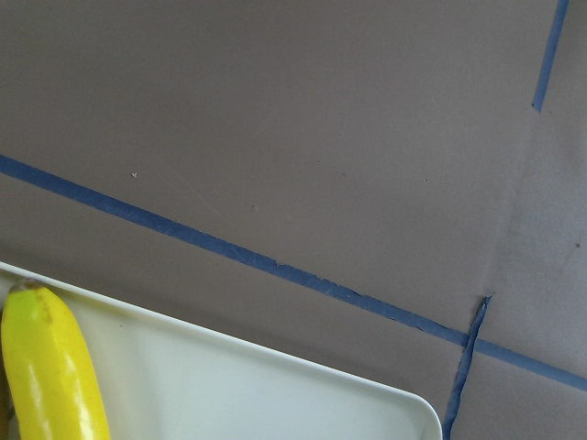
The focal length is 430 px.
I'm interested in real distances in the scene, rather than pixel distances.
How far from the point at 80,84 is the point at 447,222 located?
0.903 ft

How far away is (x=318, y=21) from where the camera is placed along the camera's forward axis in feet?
1.03

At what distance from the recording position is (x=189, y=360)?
270 mm

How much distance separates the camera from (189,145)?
0.28 meters

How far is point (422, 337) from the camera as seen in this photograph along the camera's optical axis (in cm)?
31.9

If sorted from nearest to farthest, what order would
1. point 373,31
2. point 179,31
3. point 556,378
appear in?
1. point 179,31
2. point 373,31
3. point 556,378

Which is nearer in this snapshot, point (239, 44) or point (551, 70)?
point (239, 44)

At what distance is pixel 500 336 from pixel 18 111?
0.38 meters

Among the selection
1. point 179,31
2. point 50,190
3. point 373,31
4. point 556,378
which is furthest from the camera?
point 556,378

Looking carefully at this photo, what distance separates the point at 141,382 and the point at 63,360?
0.06m

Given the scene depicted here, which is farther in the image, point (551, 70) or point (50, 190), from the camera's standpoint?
point (551, 70)

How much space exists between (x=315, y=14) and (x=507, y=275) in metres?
0.25

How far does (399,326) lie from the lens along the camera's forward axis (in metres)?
0.31

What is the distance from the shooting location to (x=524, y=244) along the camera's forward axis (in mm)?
350

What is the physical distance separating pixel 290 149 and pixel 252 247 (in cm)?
7.4

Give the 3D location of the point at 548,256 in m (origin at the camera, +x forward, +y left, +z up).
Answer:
(0.356, -0.213, -0.028)

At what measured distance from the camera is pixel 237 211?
288 millimetres

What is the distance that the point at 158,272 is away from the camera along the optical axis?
10.68 inches

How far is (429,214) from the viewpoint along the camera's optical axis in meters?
0.33

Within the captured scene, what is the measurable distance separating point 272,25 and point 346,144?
100 millimetres

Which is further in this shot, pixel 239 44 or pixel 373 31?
pixel 373 31

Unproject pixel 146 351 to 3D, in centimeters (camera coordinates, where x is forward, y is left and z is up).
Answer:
(26.4, 9.1, -8.0)

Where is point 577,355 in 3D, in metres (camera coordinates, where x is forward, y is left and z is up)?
(0.357, -0.239, -0.112)
